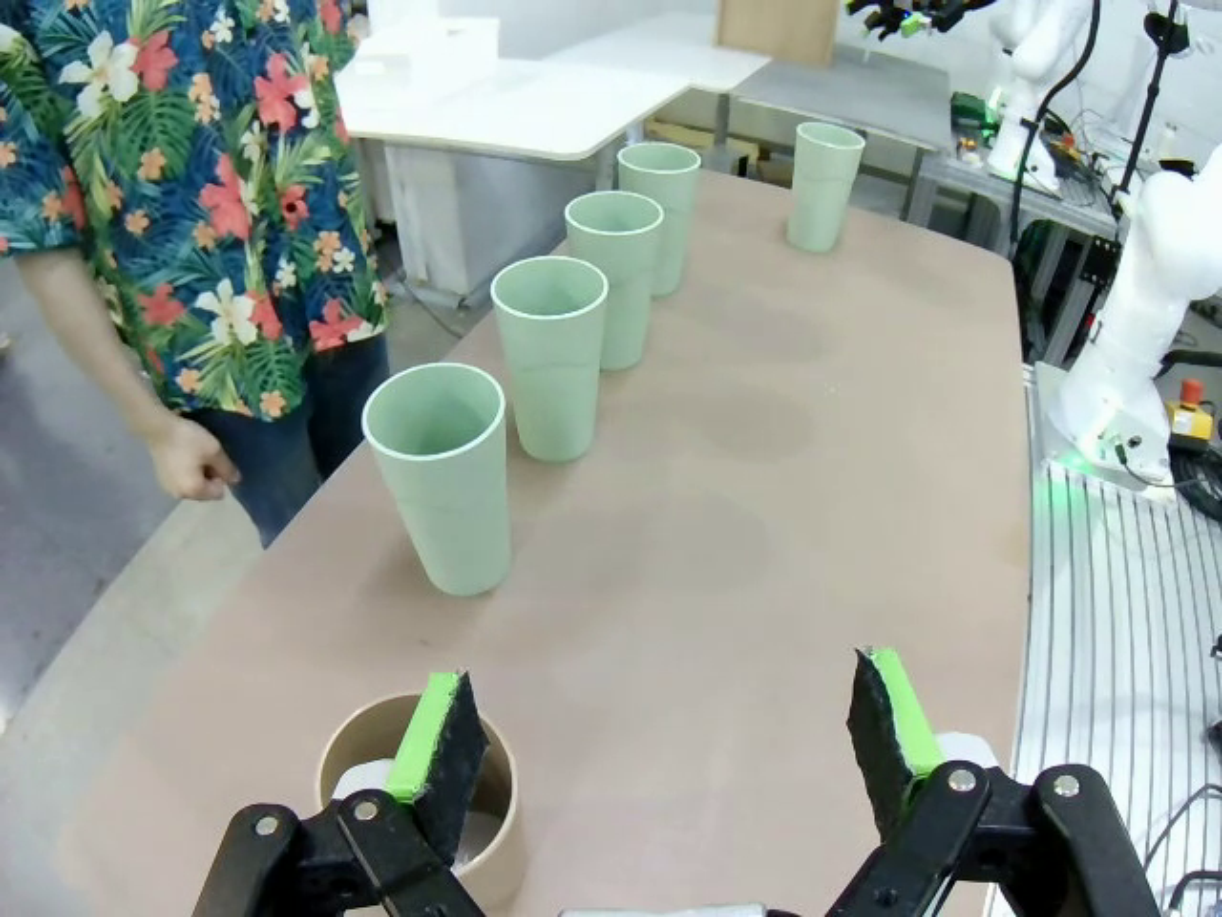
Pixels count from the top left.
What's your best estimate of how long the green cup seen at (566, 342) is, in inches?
6.9
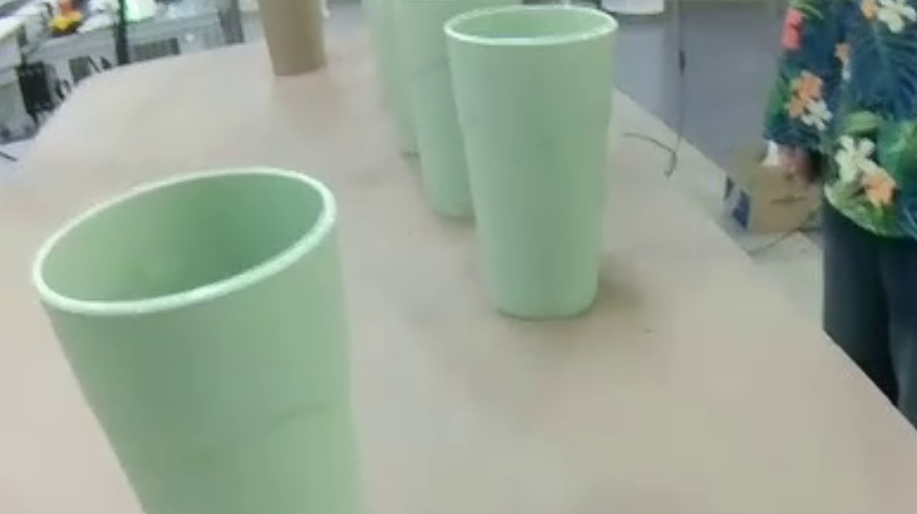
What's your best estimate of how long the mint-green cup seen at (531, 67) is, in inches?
7.0
